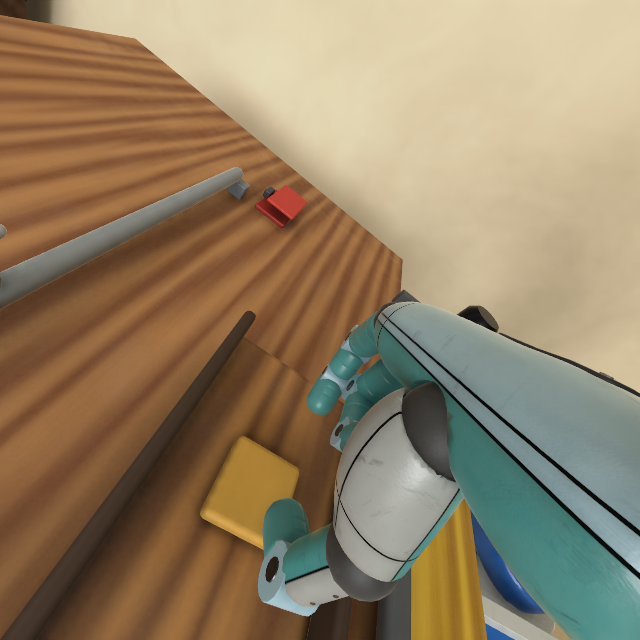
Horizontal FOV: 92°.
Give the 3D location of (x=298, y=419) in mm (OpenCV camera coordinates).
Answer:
(-17, 81, 249)

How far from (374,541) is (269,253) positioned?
391 millimetres

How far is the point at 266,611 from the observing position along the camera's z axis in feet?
0.55

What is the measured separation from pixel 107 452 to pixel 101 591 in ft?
0.28

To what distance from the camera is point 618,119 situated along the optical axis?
0.72 meters

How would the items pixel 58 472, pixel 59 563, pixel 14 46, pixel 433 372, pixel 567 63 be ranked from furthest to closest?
pixel 567 63
pixel 14 46
pixel 58 472
pixel 59 563
pixel 433 372

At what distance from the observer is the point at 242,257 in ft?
1.30

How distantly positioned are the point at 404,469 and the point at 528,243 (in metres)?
1.07

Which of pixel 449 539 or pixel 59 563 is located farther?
pixel 449 539

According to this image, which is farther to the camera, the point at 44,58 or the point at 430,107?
the point at 430,107

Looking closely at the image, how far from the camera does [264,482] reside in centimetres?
19.3

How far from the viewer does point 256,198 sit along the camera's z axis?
0.50 meters

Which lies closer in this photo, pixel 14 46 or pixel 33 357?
pixel 33 357

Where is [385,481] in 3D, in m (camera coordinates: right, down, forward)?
(0.018, 0.044, 0.083)

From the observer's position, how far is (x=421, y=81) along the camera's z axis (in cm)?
76.2

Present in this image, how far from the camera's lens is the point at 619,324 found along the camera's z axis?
39.40 inches

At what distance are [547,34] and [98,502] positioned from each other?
107.6 centimetres

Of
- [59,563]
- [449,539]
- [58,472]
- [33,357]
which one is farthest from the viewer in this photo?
[449,539]

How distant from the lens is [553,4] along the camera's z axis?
64.0 cm

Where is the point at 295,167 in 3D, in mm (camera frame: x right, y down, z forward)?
(-76, -473, 953)

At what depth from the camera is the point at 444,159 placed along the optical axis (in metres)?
0.85

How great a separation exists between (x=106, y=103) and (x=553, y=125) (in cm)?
94.2

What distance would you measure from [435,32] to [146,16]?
75.0 cm
